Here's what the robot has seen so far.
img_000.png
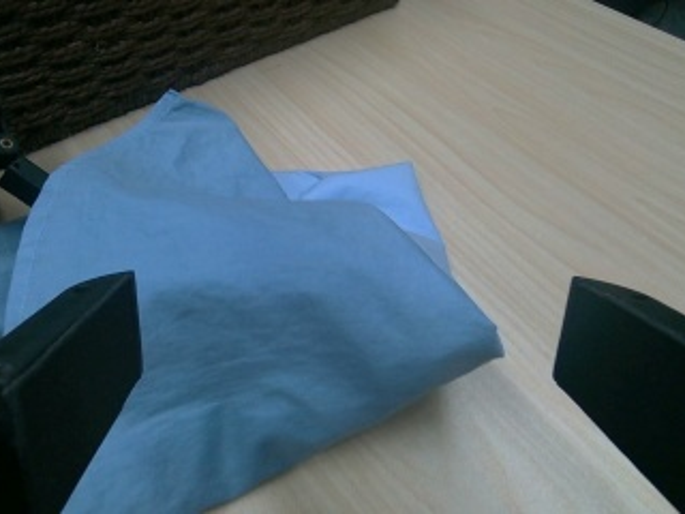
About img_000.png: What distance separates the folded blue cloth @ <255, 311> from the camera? I'd say 5.9 inches.
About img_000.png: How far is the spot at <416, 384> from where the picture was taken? Close to 6.2 inches.
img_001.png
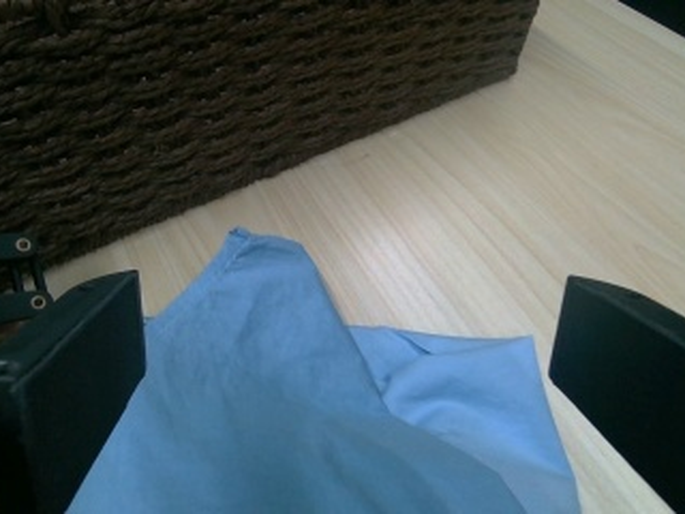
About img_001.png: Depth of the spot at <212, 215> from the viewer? Looks like 9.8 inches.
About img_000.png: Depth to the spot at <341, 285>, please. It's 6.0 inches away.
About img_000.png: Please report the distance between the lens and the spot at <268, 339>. 6.0 inches, roughly.
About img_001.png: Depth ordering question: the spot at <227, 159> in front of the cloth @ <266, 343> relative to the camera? Nope
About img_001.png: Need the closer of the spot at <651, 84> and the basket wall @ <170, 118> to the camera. It looks like the basket wall @ <170, 118> is nearer.
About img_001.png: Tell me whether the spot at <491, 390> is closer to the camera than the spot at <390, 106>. Yep
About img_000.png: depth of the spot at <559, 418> 7.5 inches.
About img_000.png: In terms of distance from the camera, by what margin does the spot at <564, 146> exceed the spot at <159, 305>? Something like 5.7 inches.
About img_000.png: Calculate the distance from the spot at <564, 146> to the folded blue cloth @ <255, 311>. About 9.1 inches.
